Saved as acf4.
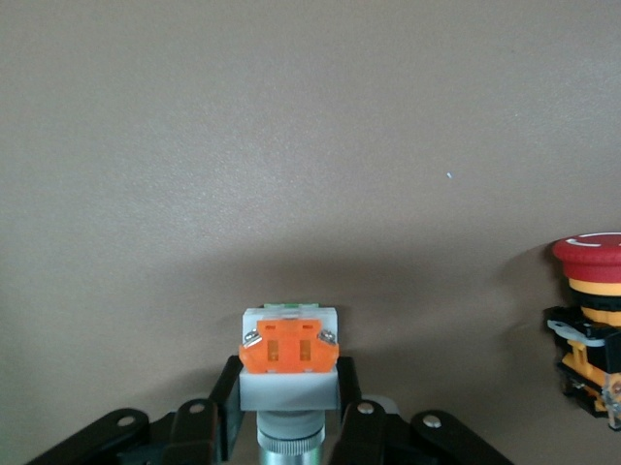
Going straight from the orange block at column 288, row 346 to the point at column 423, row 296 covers 0.068 m.
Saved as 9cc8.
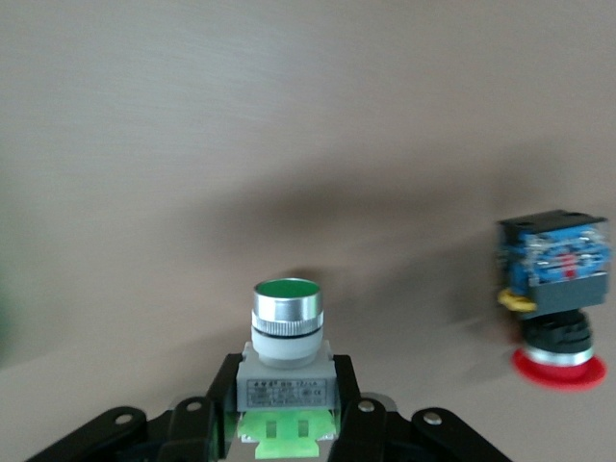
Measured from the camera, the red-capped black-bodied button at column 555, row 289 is 0.163 m away.
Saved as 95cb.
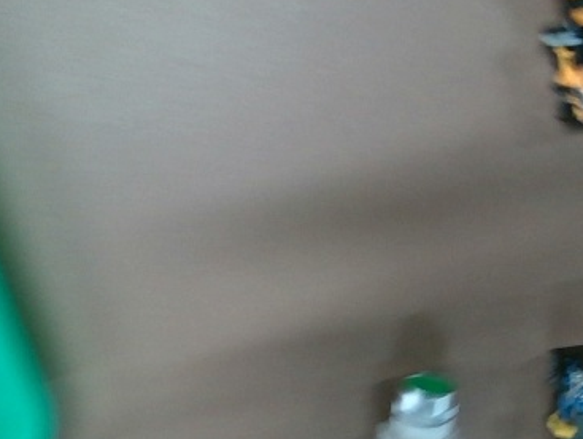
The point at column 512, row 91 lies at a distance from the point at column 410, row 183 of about 0.063 m.
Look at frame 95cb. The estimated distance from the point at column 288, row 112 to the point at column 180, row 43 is 0.056 m.
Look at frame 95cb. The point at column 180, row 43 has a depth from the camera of 0.278 m.
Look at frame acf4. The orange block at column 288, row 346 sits 0.140 m from the camera.
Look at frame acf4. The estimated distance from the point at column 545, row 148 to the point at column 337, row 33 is 0.108 m.
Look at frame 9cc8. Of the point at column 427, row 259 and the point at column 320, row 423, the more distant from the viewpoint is the point at column 427, row 259.
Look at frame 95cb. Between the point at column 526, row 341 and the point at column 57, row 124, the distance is 0.250 m.
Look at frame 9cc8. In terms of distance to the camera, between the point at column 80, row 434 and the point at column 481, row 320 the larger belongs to the point at column 481, row 320.
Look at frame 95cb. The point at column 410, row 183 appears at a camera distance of 0.291 m.
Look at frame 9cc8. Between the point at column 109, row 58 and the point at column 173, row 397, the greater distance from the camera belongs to the point at column 173, row 397.
